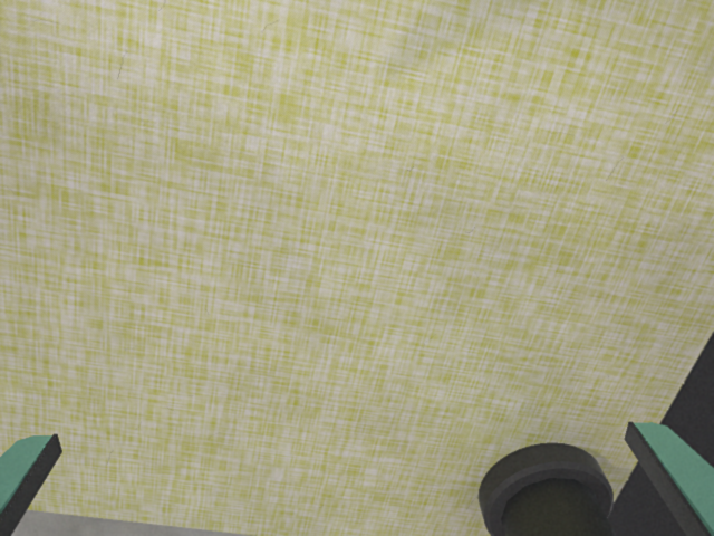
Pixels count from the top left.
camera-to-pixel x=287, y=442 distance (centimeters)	38.1
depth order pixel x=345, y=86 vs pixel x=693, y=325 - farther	pixel x=693, y=325
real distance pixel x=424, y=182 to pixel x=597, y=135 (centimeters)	9.2
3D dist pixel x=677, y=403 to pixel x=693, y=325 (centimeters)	149.3
